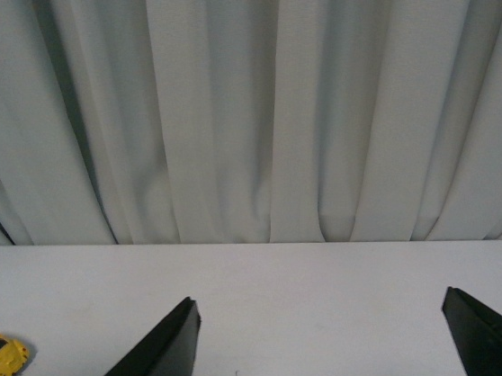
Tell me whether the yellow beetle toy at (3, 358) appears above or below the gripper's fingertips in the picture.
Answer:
In the picture, the yellow beetle toy at (3, 358) is below the gripper's fingertips.
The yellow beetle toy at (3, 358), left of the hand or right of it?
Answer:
I'm going with left.
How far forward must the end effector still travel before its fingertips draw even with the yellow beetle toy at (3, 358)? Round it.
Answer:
17 centimetres ahead.
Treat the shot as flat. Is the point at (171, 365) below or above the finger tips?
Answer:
In the shot, the point at (171, 365) is below the finger tips.
